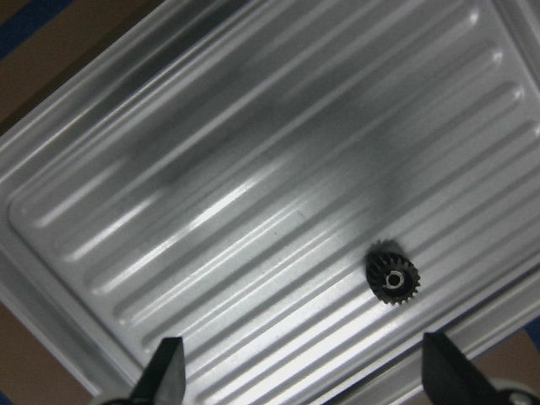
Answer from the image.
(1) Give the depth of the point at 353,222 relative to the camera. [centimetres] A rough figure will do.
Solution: 17 cm
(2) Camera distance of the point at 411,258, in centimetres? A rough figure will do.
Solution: 18 cm
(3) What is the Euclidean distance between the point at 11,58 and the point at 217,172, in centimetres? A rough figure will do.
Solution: 9 cm
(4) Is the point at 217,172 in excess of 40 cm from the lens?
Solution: No
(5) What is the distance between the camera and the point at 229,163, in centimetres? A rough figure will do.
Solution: 17 cm
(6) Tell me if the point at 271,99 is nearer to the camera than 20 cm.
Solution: Yes
